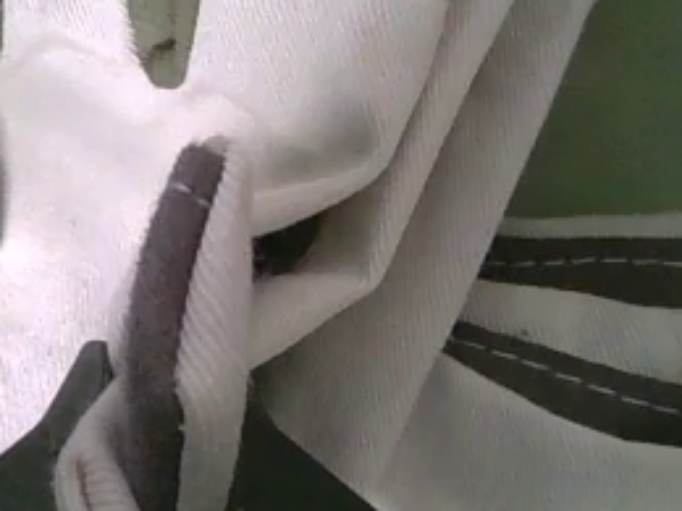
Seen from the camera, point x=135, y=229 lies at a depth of 6 inches.
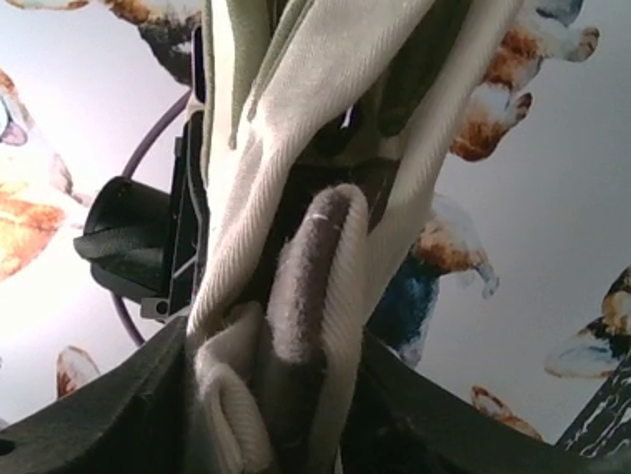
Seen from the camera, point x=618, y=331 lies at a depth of 35 inches.
